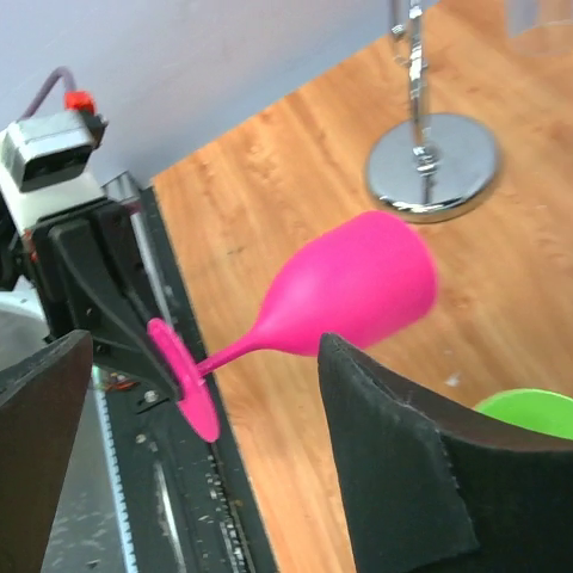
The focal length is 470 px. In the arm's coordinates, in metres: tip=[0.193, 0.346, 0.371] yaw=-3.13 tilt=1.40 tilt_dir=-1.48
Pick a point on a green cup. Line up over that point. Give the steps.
Green cup: pixel (541, 411)
Where the gripper would land: (369, 476)
Error right in the image: about 0.126 m
Error up in the image: about 0.014 m
Image right, in the arm's axes = (cos(yaw), sin(yaw)) = (cos(-3.13), sin(-3.13)) = (-1.000, -0.012)
Image up, in the arm's axes = (-sin(yaw), cos(yaw)) = (0.012, -1.000)
Move = error right * image right + error up * image up = 0.126 * (-1.000, -0.012) + 0.014 * (0.012, -1.000) = (-0.126, -0.016) m
Goal = tip + move = (0.193, 0.346) + (-0.126, -0.016) = (0.067, 0.330) m
Length of the move = sqrt((-0.126)^2 + (-0.016)^2) = 0.127 m
Lined up before the move (within 0.02 m)? 0.127 >= 0.02, so no
